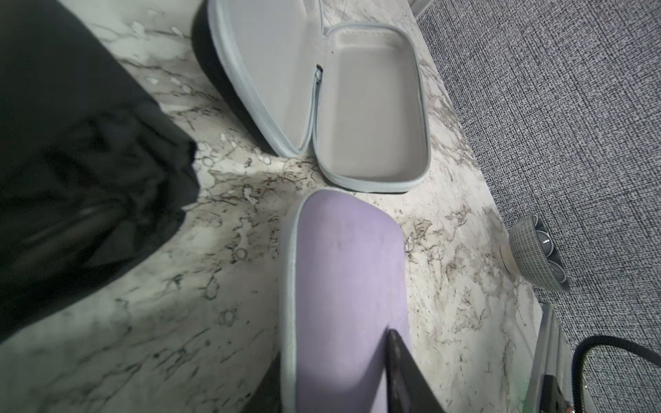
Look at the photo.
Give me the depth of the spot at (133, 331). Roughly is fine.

Around 8 centimetres.

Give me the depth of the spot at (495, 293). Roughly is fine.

Around 31 centimetres.

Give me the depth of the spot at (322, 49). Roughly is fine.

Around 20 centimetres.

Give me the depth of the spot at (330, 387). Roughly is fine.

Around 7 centimetres.

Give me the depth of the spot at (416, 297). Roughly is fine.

Around 19 centimetres.

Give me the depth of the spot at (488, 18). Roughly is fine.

Around 51 centimetres.

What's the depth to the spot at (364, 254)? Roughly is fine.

Around 9 centimetres.

